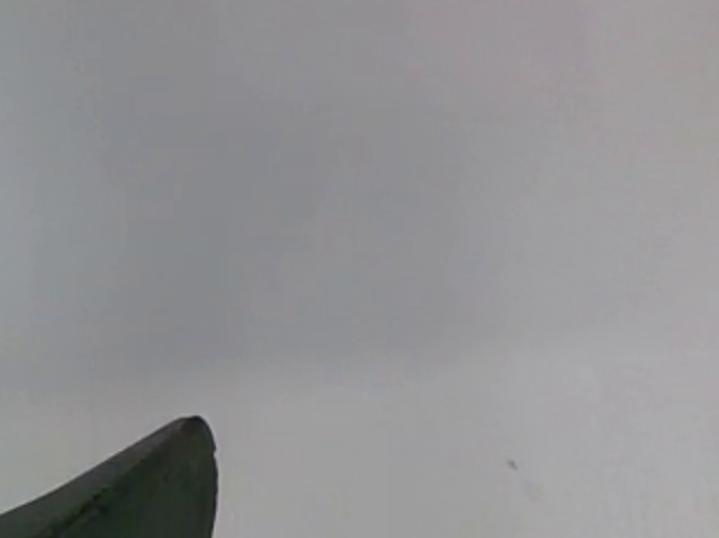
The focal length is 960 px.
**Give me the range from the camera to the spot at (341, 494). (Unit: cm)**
~25.0cm

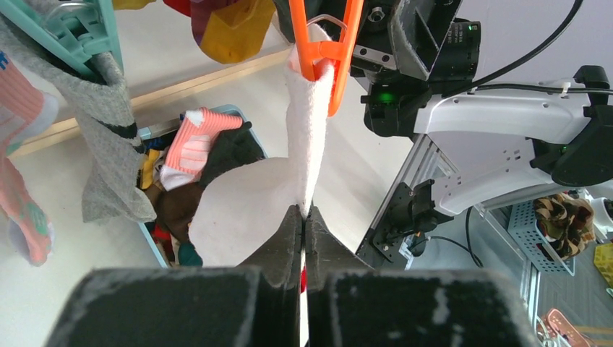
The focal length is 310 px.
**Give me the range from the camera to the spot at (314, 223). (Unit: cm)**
~11.7cm

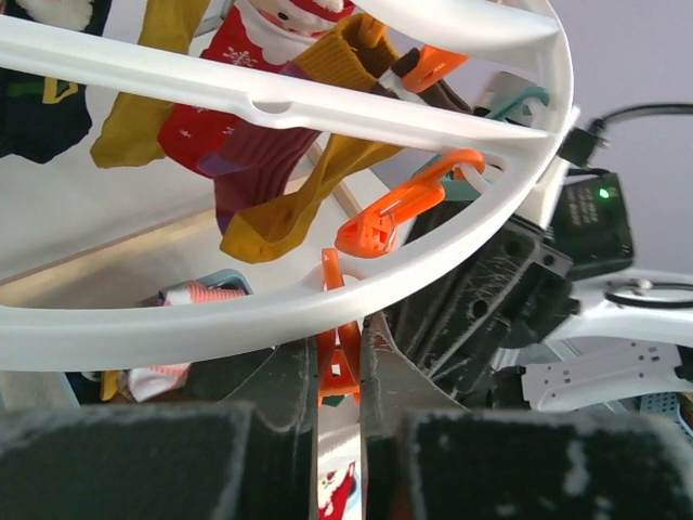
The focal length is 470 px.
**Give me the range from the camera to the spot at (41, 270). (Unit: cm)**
~51.3cm

